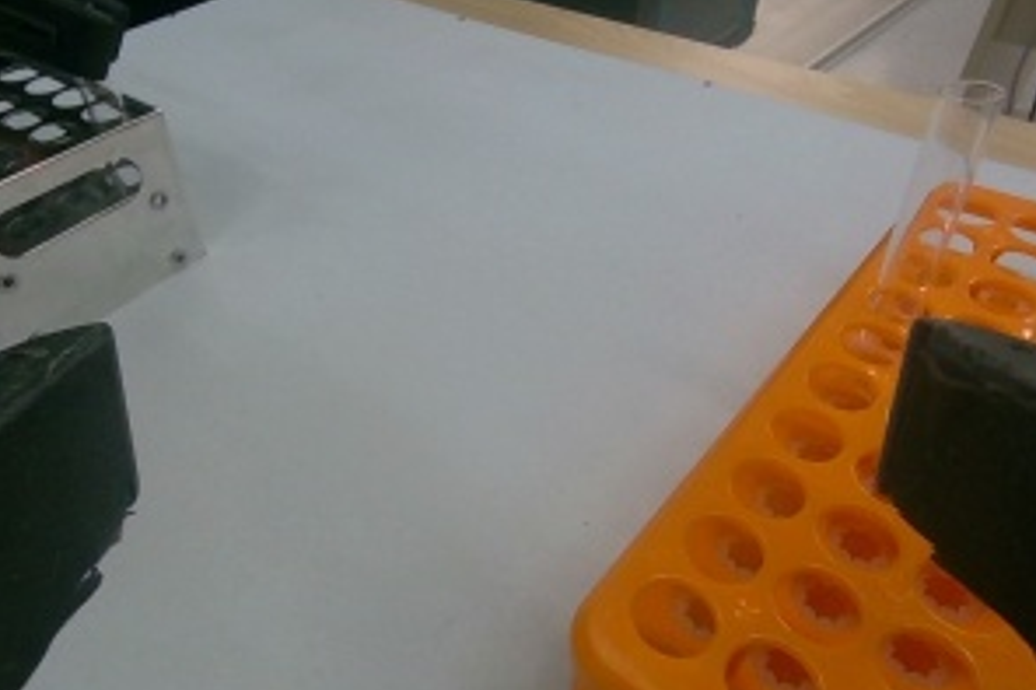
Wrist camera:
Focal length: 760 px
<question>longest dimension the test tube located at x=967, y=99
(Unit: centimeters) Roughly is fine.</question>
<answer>7 cm.</answer>
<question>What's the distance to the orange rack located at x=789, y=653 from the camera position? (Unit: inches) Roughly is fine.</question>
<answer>6 in.</answer>
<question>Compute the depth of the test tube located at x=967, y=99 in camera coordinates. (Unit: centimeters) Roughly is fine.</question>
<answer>19 cm.</answer>
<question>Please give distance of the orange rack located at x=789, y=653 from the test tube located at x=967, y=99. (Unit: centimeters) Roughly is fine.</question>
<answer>14 cm.</answer>
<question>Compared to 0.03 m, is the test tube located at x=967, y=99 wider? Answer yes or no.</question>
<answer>No.</answer>
